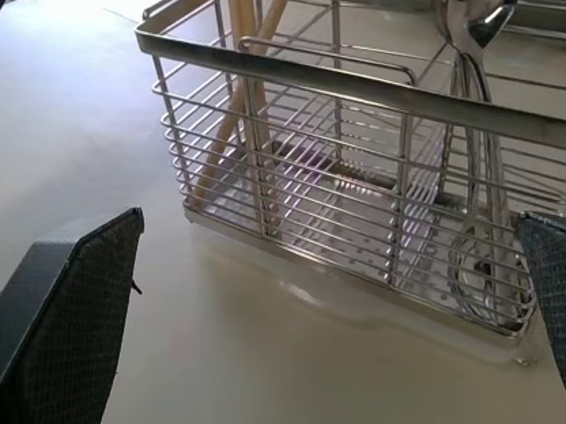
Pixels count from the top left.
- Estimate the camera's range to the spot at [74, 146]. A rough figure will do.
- 432mm
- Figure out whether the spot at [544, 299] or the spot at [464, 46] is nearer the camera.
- The spot at [544, 299]
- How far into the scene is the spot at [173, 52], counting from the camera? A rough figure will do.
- 230mm
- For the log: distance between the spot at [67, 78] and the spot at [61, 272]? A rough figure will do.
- 511mm
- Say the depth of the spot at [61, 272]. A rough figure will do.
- 70mm
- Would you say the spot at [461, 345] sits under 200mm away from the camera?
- No
